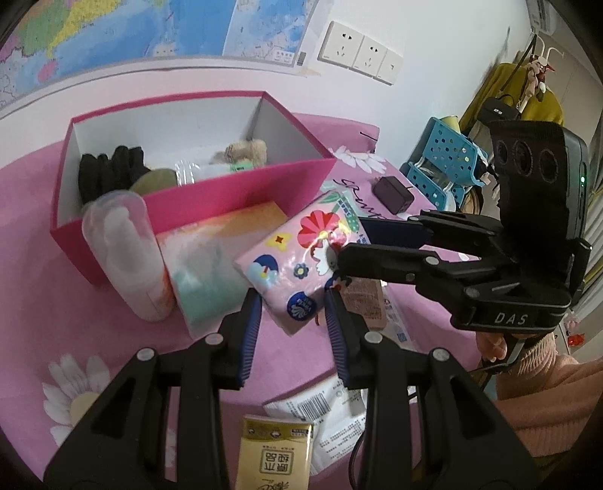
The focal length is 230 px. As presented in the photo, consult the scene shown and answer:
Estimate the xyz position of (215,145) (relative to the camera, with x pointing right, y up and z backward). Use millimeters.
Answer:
(-119, 144, -324)

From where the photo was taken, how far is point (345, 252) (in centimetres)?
12.4

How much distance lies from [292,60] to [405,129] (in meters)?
0.472

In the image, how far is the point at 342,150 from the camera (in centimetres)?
49.7

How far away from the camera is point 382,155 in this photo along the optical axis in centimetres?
67.4

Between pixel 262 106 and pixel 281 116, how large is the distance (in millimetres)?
50

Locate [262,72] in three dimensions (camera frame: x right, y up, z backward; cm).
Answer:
(-4.9, 27.3, -30.7)

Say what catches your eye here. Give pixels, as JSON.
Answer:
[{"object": "pink tablecloth", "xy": [45, 301]}]

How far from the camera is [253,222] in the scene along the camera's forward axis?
0.200 meters

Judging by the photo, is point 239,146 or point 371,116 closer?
point 239,146

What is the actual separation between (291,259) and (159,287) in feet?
0.327

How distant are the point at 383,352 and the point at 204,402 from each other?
5.9 centimetres

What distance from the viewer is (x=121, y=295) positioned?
0.130 meters

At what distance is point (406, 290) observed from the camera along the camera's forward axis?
26.8 centimetres

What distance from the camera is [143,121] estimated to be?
0.220 meters

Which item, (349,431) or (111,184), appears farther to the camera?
(111,184)

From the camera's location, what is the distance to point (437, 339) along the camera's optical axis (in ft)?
0.757

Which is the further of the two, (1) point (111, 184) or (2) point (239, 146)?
(2) point (239, 146)
